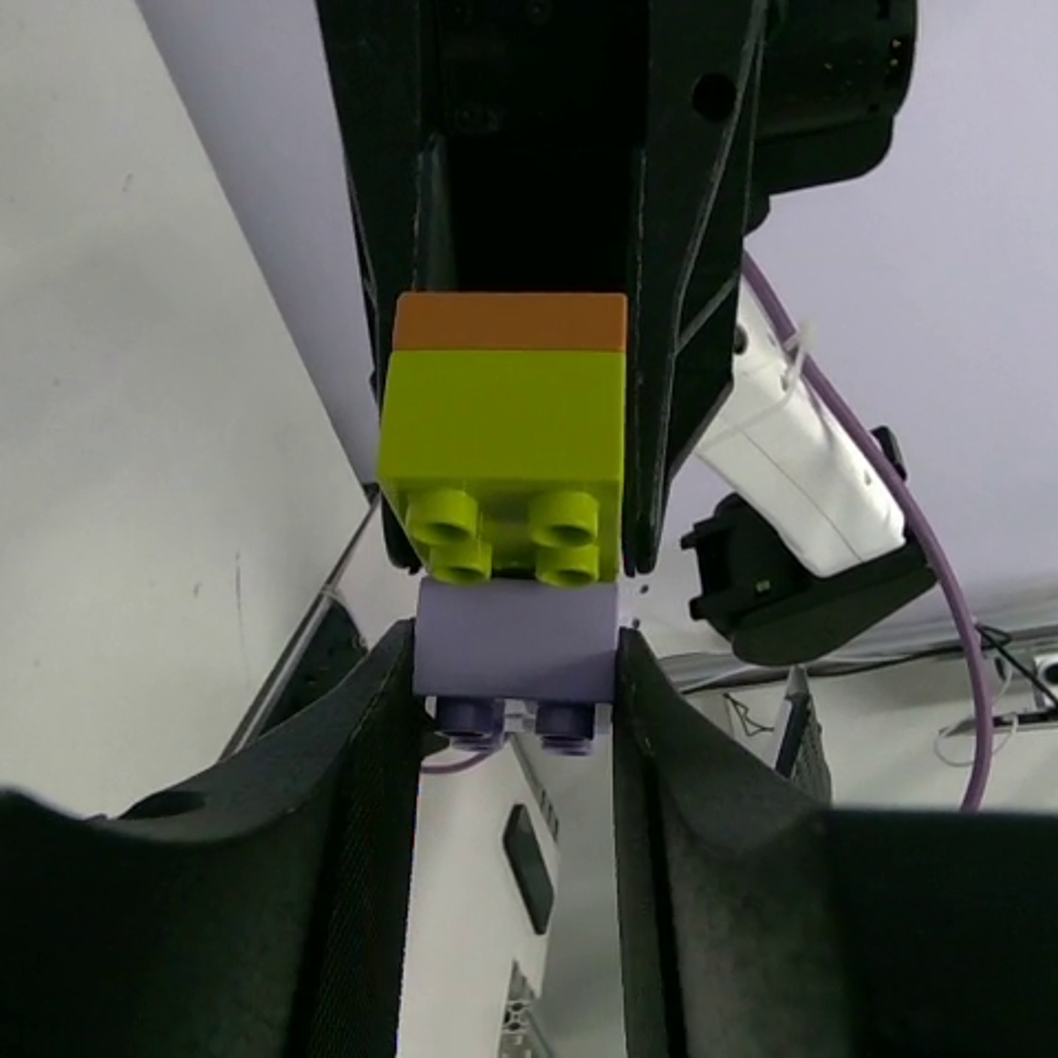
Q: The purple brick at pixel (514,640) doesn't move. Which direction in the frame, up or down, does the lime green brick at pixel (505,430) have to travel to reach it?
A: down
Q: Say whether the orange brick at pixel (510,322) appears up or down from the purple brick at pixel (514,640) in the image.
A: up
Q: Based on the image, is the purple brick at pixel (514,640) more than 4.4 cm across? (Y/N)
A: N
